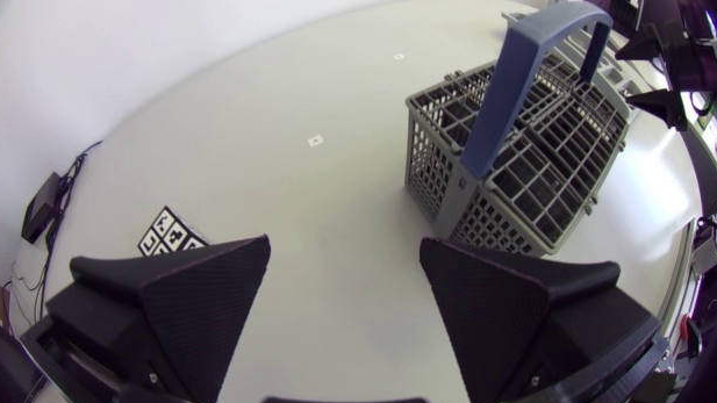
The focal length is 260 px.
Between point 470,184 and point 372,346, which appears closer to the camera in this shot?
point 470,184

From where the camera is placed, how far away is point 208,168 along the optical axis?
32.8 centimetres

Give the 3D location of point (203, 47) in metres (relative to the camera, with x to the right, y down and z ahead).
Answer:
(-0.348, -0.345, 0.445)

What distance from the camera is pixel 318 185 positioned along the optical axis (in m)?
0.30

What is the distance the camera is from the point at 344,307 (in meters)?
0.23

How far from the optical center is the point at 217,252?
0.07 meters

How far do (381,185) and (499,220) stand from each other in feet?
0.51

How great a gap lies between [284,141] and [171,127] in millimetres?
263

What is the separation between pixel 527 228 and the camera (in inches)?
5.09

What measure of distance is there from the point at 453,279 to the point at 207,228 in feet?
0.95

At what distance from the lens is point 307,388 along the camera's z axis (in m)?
0.19

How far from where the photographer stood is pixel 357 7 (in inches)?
21.80

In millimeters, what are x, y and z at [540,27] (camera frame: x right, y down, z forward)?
(80, -72, 74)

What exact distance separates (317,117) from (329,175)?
0.336ft

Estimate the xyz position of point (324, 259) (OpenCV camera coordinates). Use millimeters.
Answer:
(-33, 58, 255)

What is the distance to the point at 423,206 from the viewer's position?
0.26 metres

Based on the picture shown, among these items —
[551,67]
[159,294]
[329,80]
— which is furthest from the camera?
[329,80]

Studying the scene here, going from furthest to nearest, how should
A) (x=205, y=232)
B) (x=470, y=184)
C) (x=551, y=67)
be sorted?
(x=205, y=232) → (x=551, y=67) → (x=470, y=184)

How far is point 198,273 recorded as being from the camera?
0.204ft

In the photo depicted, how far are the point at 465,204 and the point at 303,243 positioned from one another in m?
0.17

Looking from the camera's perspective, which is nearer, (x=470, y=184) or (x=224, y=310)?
(x=224, y=310)

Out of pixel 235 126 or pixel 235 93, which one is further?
pixel 235 93

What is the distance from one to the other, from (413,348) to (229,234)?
22.9 centimetres
